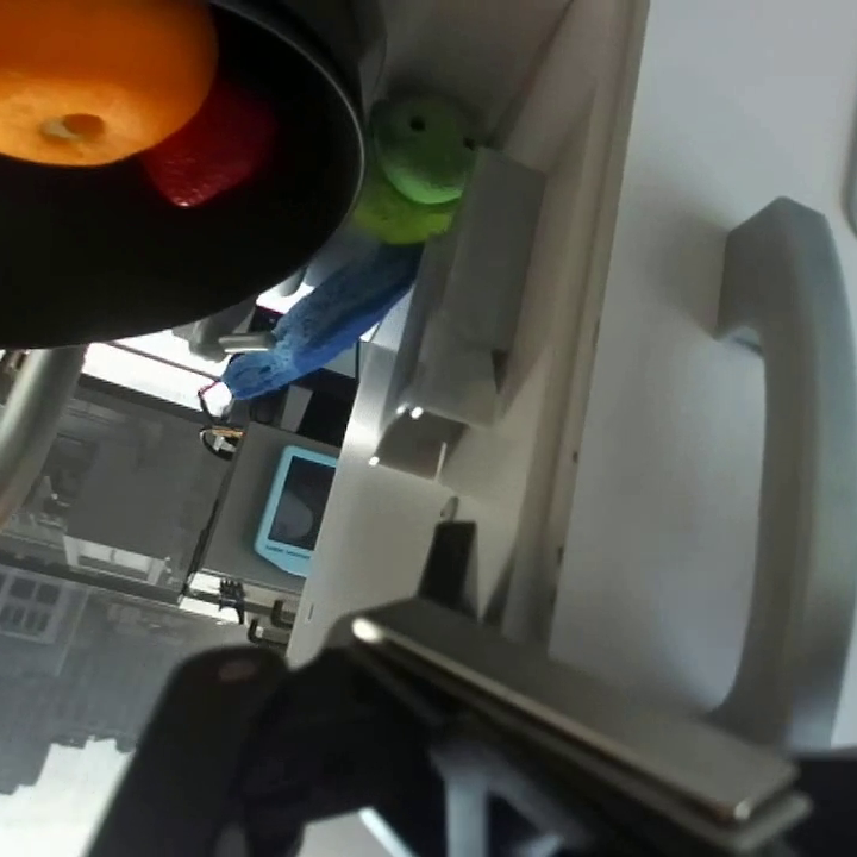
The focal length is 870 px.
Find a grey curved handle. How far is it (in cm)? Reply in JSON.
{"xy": [786, 317], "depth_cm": 16.5}
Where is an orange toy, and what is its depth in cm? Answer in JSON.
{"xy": [66, 81], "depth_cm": 21.6}
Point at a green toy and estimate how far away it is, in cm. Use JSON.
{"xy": [420, 126], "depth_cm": 28.7}
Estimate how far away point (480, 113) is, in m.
0.29
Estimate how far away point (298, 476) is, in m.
1.80
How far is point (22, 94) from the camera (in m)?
0.21
